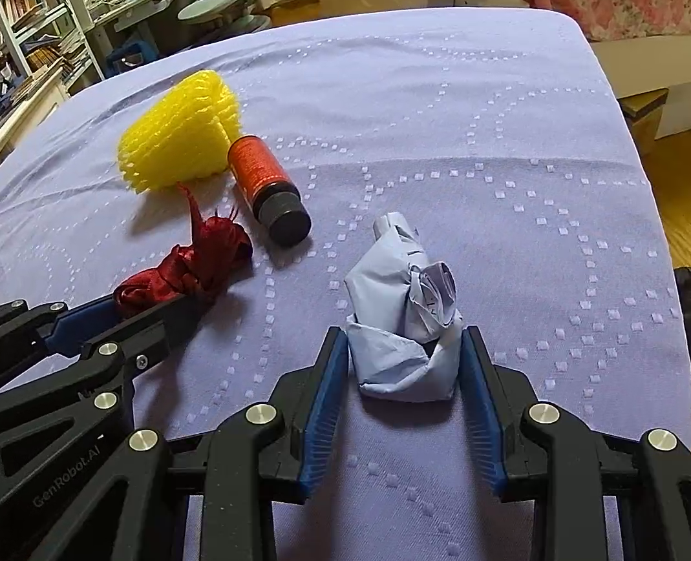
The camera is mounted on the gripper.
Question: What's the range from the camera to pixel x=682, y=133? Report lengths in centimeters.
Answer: About 87.3 cm.

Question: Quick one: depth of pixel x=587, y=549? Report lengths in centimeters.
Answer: About 4.1 cm from the camera.

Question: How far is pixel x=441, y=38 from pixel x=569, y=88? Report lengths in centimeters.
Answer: Best guess: 12.0 cm.

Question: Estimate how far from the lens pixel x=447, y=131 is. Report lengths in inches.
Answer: 7.5 in.

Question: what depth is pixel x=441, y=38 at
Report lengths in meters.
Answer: It's roughly 0.261 m from the lens.

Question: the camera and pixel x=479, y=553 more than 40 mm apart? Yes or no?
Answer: yes

